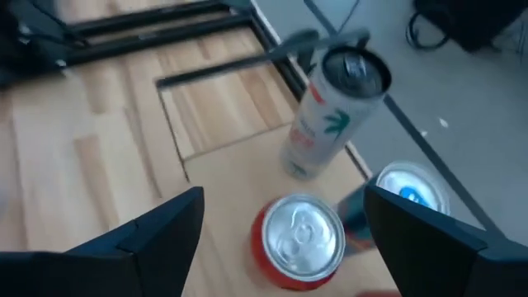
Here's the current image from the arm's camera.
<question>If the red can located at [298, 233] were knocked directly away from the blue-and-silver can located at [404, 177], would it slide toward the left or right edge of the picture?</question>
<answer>Left</answer>
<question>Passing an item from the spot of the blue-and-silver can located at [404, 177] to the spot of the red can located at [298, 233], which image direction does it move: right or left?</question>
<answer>Left</answer>
